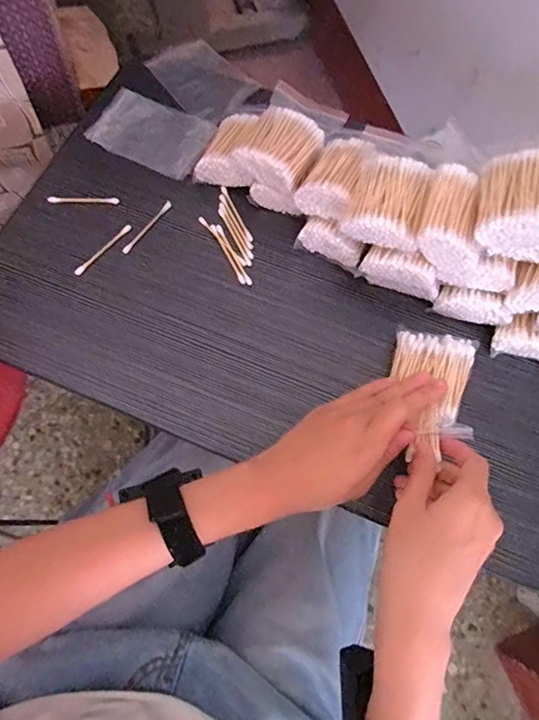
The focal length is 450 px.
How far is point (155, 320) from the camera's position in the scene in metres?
0.421

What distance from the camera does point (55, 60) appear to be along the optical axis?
1.713 feet

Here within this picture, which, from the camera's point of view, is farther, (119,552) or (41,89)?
(41,89)

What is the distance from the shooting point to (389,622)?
270mm

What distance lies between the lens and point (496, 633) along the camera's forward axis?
761mm

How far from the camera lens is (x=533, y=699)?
2.416 feet

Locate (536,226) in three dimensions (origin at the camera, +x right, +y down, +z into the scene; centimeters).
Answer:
(18.6, -9.3, 31.3)

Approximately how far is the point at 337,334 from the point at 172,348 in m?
0.154

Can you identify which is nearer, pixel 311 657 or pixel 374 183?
pixel 374 183

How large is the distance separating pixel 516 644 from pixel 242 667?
2.055 feet

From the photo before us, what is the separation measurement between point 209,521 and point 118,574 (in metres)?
0.067

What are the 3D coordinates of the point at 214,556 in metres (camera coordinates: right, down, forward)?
(-0.056, 0.202, 0.460)

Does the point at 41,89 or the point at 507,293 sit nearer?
the point at 507,293

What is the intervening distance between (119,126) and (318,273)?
27.1 cm

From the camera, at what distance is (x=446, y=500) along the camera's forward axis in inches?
11.46

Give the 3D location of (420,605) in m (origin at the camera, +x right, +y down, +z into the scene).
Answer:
(0.090, 0.146, 0.267)

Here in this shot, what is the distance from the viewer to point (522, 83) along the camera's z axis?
0.639 meters

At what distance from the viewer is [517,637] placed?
2.516 ft

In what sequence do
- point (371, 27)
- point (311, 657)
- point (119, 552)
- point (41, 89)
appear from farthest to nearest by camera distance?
point (371, 27)
point (41, 89)
point (311, 657)
point (119, 552)

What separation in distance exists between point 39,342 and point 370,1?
3.069 ft

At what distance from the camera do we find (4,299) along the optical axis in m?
0.415

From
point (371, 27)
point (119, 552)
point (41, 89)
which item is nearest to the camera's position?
point (119, 552)

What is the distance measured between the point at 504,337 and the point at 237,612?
36.6 cm
